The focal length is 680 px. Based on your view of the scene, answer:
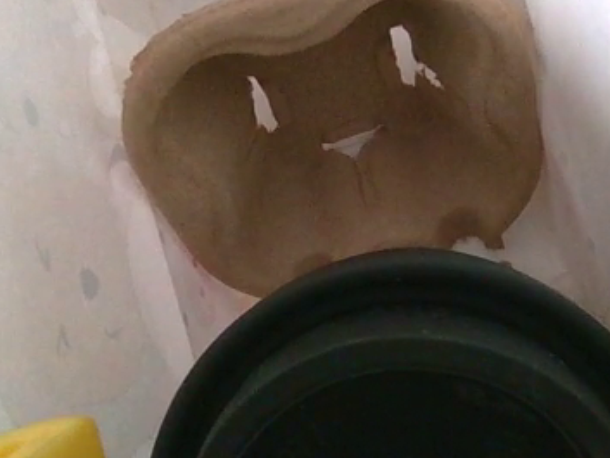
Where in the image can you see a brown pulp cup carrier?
(334, 135)

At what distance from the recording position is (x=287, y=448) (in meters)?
0.101

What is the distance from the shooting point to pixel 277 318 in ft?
0.374

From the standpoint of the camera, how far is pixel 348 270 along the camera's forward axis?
0.361 ft

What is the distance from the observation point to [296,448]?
0.101 meters

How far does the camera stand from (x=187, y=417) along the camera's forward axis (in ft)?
0.389

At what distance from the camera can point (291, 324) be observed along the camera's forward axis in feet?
0.373

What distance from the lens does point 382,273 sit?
109 mm
